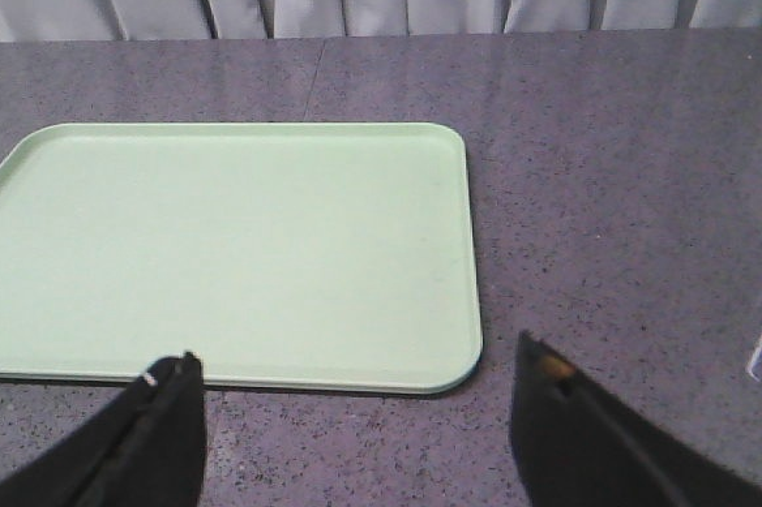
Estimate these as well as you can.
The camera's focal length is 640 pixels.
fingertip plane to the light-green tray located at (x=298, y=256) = 301 mm
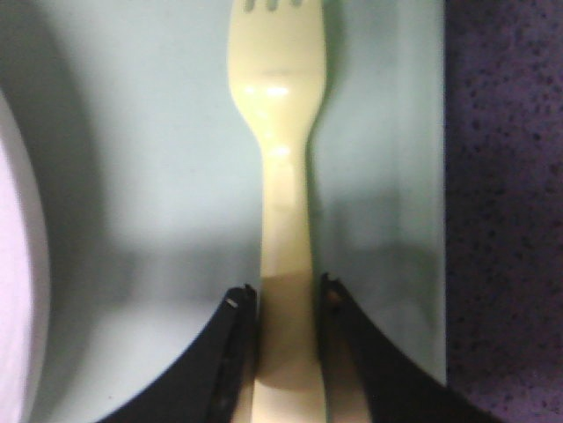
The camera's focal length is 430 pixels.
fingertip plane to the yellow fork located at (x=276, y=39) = 22 mm
